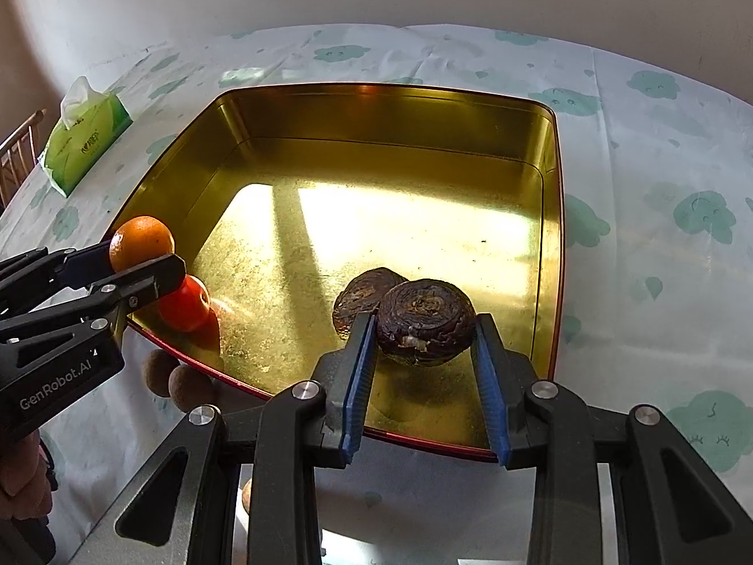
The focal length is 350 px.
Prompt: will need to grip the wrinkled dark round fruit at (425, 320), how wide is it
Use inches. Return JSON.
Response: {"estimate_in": 1.2}

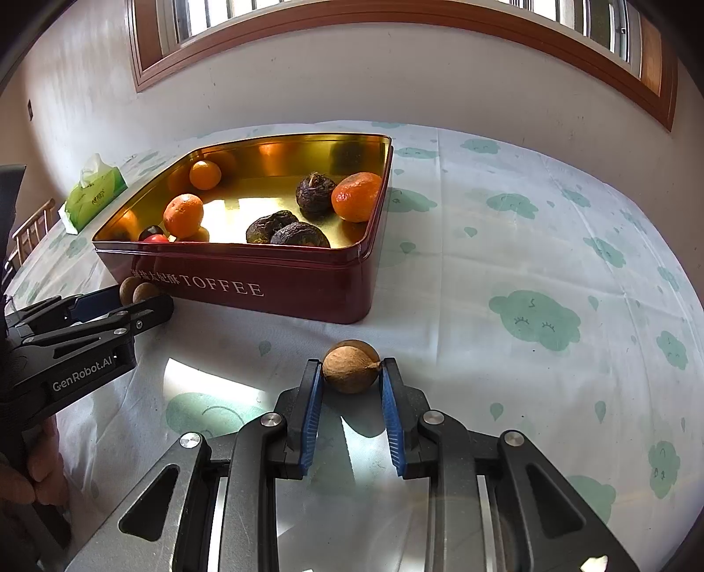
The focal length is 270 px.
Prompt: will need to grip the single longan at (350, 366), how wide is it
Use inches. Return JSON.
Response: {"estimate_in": 0.9}

